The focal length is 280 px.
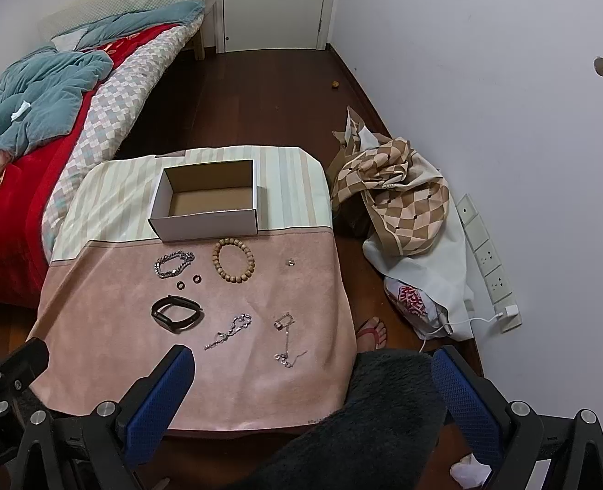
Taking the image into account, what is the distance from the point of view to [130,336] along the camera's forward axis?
0.370 m

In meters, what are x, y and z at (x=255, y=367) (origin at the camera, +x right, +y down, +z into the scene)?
(-0.067, 0.170, 0.368)

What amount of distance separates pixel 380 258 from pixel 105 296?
0.769 m

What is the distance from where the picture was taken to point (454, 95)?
751mm

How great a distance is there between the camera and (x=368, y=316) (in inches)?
33.92

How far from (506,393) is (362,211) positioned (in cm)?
74.5

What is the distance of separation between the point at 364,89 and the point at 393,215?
1.070 meters

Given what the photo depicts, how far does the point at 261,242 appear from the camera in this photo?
0.476 meters

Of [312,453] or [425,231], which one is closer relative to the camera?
[312,453]

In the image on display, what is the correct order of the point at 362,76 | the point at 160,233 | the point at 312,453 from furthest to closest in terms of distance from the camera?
1. the point at 362,76
2. the point at 160,233
3. the point at 312,453

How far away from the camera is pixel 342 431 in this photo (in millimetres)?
269

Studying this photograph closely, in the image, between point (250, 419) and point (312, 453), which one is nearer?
point (312, 453)

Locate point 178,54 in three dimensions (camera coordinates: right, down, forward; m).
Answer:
(-1.045, -1.614, 1.829)

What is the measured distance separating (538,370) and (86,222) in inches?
43.80

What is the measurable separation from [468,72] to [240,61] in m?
1.751

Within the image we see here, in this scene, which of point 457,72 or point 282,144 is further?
point 282,144

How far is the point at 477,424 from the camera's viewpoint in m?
0.062

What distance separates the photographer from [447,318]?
0.691m

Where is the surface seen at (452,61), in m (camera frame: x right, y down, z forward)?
(0.493, -0.631, 0.709)

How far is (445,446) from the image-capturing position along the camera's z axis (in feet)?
2.272

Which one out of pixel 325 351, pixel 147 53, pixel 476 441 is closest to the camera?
pixel 476 441

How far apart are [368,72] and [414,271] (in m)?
1.240

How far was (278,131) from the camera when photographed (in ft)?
4.388
